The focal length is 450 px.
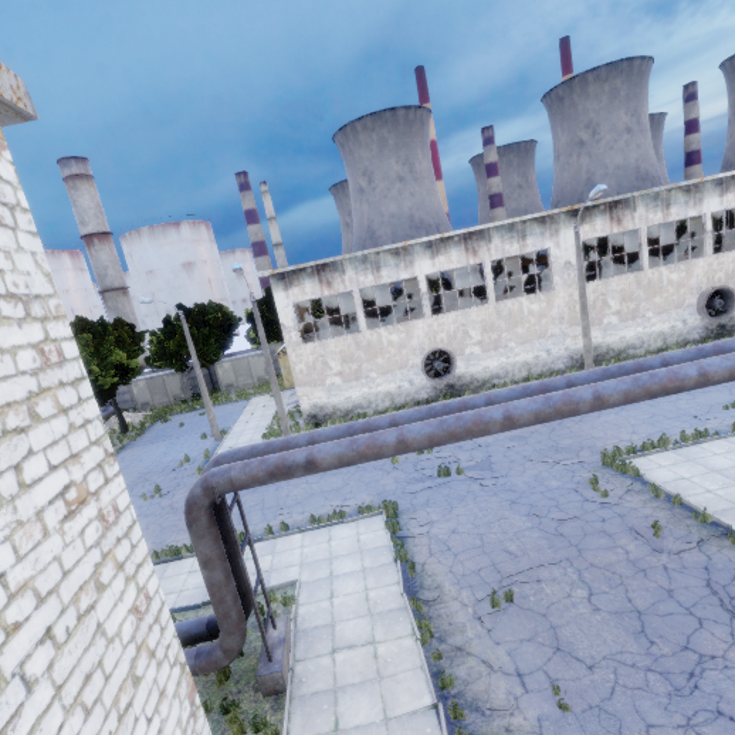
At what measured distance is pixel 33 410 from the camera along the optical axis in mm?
4405

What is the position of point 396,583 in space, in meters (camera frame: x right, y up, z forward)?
(0.82, -6.19, 12.70)

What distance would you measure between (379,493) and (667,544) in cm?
970

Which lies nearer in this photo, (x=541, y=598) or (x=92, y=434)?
(x=92, y=434)

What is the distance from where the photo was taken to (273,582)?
1380cm

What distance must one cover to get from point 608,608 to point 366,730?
6.12 m

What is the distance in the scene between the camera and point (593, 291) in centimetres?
2927

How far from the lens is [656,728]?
777 centimetres

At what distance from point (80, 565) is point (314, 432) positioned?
19.5 ft

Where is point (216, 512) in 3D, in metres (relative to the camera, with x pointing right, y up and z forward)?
(-3.45, -3.33, 10.06)

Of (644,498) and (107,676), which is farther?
(644,498)

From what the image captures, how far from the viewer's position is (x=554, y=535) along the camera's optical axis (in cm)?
1357

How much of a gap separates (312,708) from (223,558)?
371 cm

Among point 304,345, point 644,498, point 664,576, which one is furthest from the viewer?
point 304,345

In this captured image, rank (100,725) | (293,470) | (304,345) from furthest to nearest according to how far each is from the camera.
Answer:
1. (304,345)
2. (293,470)
3. (100,725)

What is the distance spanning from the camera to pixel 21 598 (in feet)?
12.1

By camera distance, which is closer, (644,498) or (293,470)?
(293,470)

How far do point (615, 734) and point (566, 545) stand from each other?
219 inches

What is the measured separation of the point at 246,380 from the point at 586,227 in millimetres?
33498

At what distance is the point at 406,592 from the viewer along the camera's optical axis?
12.3 meters

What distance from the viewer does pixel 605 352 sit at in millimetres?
30027

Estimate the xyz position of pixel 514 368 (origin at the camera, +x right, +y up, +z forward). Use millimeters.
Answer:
(9376, -115, 29590)

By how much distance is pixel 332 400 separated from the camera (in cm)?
2873
